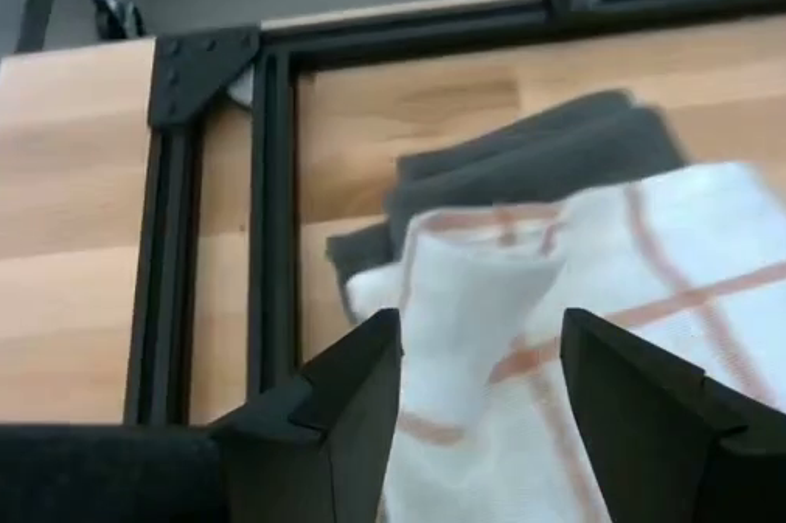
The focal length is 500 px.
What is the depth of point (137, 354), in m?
0.235
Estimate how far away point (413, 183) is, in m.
0.244
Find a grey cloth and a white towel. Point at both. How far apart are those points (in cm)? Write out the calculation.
Grey cloth: pixel (615, 149), depth: about 22.7 cm
White towel: pixel (674, 252), depth: about 18.1 cm
Gap across the image: about 4.6 cm
Depth gap = 22.7 - 18.1 = 4.6 cm
Total distance = sqrt(gap across the image^2 + depth gap^2) = sqrt(4.6^2 + 4.6^2) = 6.5 cm
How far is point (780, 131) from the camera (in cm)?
26.1
